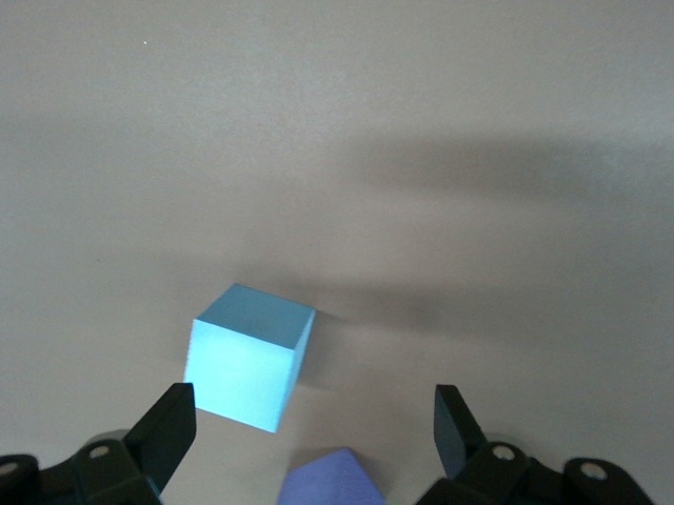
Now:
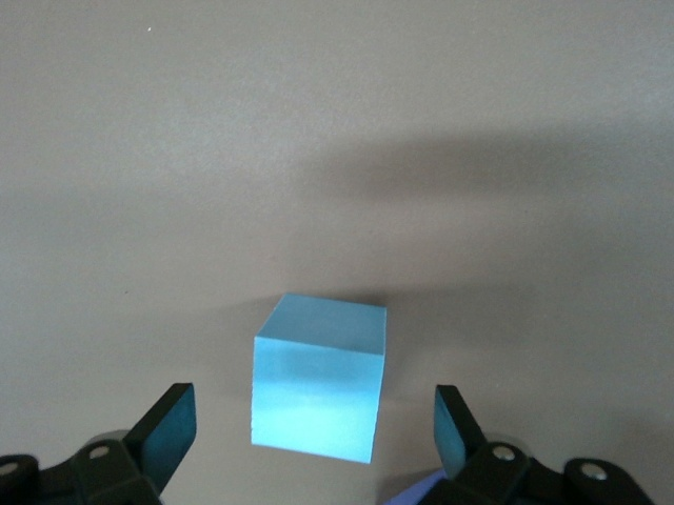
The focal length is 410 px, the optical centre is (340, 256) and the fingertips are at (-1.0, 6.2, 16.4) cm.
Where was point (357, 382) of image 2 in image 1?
[270, 368]
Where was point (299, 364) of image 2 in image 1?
[228, 347]
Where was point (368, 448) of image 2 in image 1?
[274, 421]
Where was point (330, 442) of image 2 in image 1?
[245, 412]
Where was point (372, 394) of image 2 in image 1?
[280, 379]
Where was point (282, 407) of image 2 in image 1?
[211, 379]
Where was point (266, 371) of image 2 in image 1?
[201, 349]
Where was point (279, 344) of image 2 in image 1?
[214, 328]
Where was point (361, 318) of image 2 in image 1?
[290, 314]
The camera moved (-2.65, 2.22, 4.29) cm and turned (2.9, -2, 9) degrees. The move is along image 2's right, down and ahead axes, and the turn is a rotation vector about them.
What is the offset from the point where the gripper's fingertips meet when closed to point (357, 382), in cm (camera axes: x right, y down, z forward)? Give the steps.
In image 1: (270, 368)
Lens distortion: small
Corrected for the turn = (270, 368) rotated by (-2.9, 2, -9) degrees = (304, 399)
Parallax in x = 304 - 357 = -53 px
Pixels from centre = 304 - 340 = -36 px
Depth = (focal length · move right - pixels from centre · move ahead) / parallax = (410 · (-2.65) - (-36) · 4.29) / (-53) = (-1086.5 - (-154.44)) / (-53) = -932.06 / (-53) = 17.6 cm
Right of the camera = (x - centre x) · depth / focal length = (357 - 340) · 17.6 / 410 = 0.7 cm
Down from the camera = (y - centre y) · depth / focal length = (382 - 256) · 17.6 / 410 = 5.4 cm
From the fingertips = (right, down, depth) - fingertips = (0.7, 5.4, 17.6) - (-1.0, 6.2, 16.4) = (1.7, -0.8, 1.2) cm
Between the fingers? maybe
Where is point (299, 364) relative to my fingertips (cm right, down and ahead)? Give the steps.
In image 1: (228, 347)
Lens distortion: small
Corrected for the turn = (228, 347) rotated by (-2.9, 2, -9) degrees = (259, 384)
Parallax in x = 259 - 299 = -40 px
Pixels from centre = 259 - 340 = -81 px
Depth = (focal length · move right - pixels from centre · move ahead) / parallax = (410 · (-2.65) - (-81) · 4.29) / (-40) = (-1086.5 - (-347.49)) / (-40) = -739.01 / (-40) = 18.5 cm
Right of the camera = (x - centre x) · depth / focal length = (299 - 340) · 18.5 / 410 = -1.9 cm
Down from the camera = (y - centre y) · depth / focal length = (364 - 256) · 18.5 / 410 = 4.9 cm
From the fingertips = (right, down, depth) - fingertips = (-1.9, 4.9, 18.5) - (-1.0, 6.2, 16.4) = (-0.9, -1.3, 2.1) cm
Between the fingers? no
